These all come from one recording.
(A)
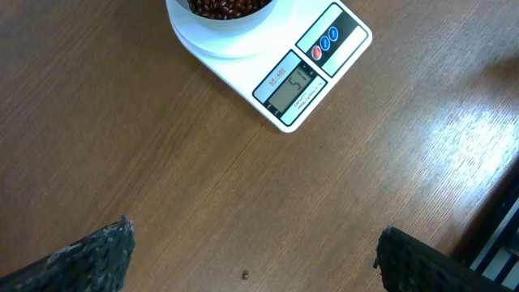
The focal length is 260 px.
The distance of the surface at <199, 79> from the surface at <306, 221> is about 20.4 cm.
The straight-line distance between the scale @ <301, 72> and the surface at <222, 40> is 9.1 cm.
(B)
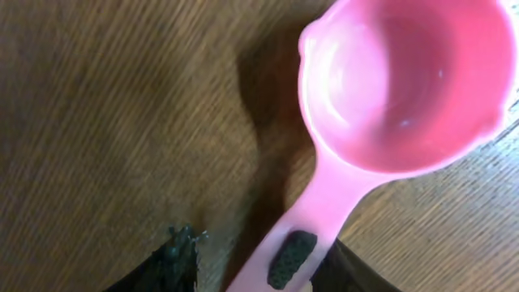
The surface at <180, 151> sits 9.4 cm from the camera.
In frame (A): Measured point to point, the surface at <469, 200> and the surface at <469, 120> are 9.1 cm apart.
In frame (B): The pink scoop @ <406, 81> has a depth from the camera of 7.5 cm.
